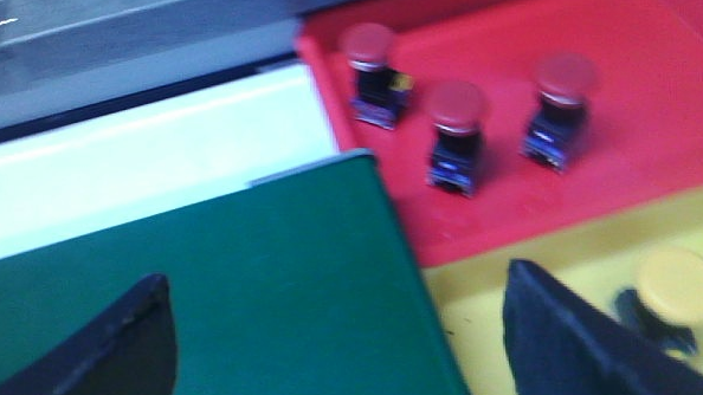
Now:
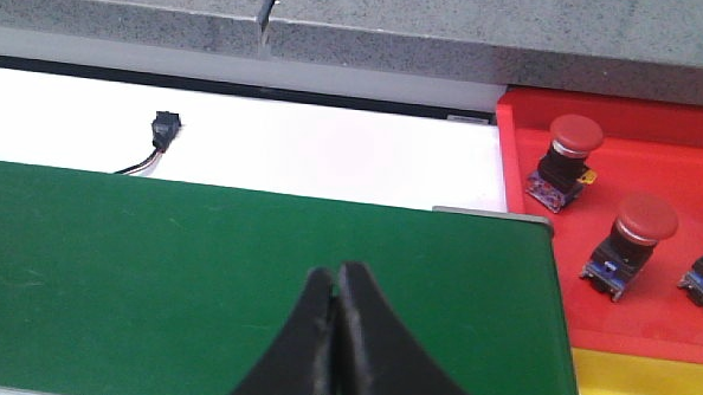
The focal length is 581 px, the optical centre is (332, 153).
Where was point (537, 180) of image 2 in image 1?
[359, 103]
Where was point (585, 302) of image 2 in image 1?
[441, 208]
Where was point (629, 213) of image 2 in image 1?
[438, 109]
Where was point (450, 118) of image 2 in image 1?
[260, 71]
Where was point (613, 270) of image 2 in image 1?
[453, 169]
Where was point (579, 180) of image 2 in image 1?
[394, 88]
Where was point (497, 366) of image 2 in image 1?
[355, 333]
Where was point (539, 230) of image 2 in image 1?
[361, 163]
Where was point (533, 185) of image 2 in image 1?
[358, 110]
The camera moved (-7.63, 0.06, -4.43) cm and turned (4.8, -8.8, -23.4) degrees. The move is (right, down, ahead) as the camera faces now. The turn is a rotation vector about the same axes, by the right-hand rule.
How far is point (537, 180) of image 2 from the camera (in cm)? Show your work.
Same point in image 1: (359, 103)
Lens distortion: small
Corrected for the turn = (359, 103) rotated by (-4.8, 8.8, 23.4) degrees = (455, 183)
Parallax in x = 455 - 537 = -82 px
Pixels from centre = 455 - 332 = 123 px
Depth = (focal length * move right - pixels from centre * move ahead) / parallax = (581 * (-7.63) - 123 * (-4.43)) / (-82) = (-4433.03 - (-544.89)) / (-82) = -3888.14 / (-82) = 47.4 cm
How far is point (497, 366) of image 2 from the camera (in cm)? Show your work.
Same point in image 1: (355, 333)
Lens distortion: small
Corrected for the turn = (355, 333) rotated by (-4.8, 8.8, 23.4) degrees = (358, 401)
Parallax in x = 358 - 497 = -139 px
Pixels from centre = 358 - 332 = 26 px
Depth = (focal length * move right - pixels from centre * move ahead) / parallax = (581 * (-7.63) - 26 * (-4.43)) / (-139) = (-4433.03 - (-115.18)) / (-139) = -4317.85 / (-139) = 31.1 cm
